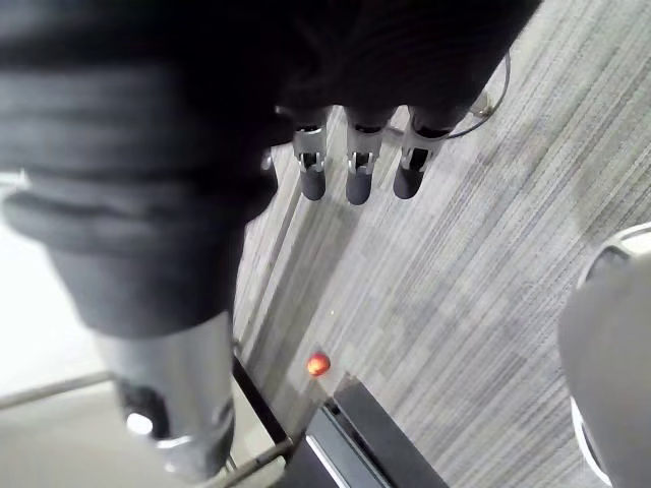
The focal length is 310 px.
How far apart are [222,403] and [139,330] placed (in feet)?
0.099

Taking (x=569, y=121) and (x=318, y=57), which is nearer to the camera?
(x=318, y=57)

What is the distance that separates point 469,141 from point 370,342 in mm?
504

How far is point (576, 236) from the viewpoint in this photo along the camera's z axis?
0.500 m

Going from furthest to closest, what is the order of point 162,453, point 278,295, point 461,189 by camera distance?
1. point 278,295
2. point 461,189
3. point 162,453

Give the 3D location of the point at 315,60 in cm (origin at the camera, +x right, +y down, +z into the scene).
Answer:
(0.0, -3.9, 6.1)

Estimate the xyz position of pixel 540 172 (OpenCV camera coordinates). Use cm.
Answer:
(38.6, -14.3, 53.0)

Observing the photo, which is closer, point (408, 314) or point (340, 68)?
point (340, 68)

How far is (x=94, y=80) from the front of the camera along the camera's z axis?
0.040 metres

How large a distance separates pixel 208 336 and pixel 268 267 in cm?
98.8

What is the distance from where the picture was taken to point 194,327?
0.064 metres

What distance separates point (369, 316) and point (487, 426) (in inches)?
12.74

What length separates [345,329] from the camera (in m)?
0.836

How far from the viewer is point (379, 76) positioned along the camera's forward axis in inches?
2.97

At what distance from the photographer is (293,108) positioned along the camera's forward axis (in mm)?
91

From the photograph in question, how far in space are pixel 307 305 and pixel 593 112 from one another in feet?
2.452

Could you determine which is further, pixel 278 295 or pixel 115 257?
pixel 278 295

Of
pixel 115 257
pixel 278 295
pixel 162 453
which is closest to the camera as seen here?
pixel 115 257

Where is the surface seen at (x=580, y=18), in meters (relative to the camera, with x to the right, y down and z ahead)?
(0.433, -0.389, 0.491)

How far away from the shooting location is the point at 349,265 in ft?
2.685

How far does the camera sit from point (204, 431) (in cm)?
7.6

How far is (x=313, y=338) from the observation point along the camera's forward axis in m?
0.916

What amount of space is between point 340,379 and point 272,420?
323 millimetres
